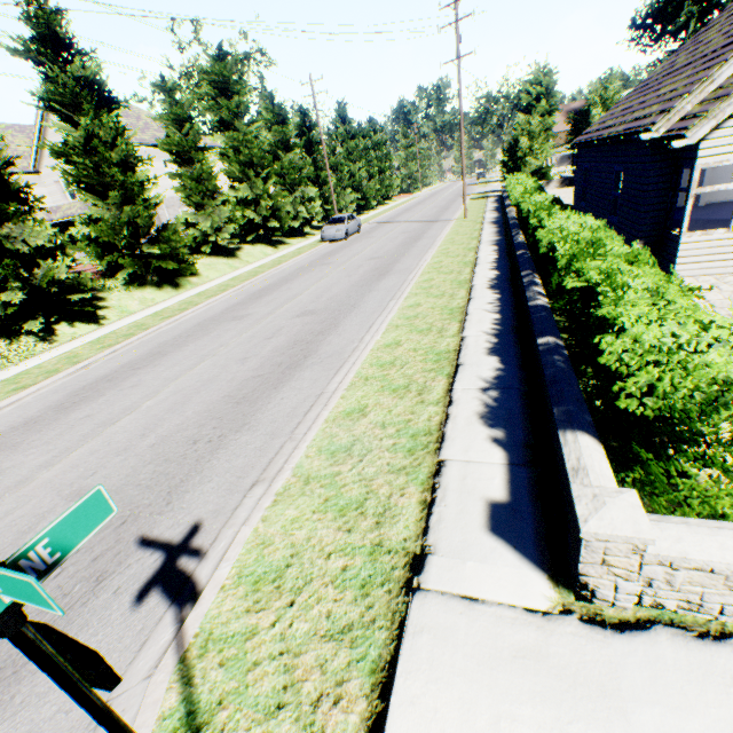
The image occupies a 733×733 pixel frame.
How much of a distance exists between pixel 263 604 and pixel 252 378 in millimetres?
5380

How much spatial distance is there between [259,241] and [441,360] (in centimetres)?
2762

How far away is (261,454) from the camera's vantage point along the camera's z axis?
5676mm

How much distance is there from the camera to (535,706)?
8.13 ft

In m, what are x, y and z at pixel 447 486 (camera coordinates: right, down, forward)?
(0.95, 1.41, 4.33)

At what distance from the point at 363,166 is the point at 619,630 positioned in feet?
162

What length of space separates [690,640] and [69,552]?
395 centimetres

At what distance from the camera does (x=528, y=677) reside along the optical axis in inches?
103

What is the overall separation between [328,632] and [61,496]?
495 centimetres

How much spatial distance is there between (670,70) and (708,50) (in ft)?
7.97

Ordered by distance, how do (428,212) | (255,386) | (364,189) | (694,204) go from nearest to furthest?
(255,386) → (694,204) → (428,212) → (364,189)

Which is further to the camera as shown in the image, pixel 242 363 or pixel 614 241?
pixel 242 363

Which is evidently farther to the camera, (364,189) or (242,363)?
(364,189)

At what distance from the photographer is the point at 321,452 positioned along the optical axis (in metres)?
5.27

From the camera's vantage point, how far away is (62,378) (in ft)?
34.1

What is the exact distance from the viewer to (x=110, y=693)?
3.05 meters

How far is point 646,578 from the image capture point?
9.02ft

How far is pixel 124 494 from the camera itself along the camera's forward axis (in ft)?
17.6

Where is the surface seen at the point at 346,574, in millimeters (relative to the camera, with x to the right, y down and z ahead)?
(-194, 2014, 3551)

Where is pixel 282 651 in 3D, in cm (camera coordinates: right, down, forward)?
(-70, 236, 304)

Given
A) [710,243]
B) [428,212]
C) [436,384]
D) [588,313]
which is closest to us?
[588,313]

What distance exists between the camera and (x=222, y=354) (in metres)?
9.87

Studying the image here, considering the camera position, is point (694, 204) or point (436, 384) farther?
point (694, 204)
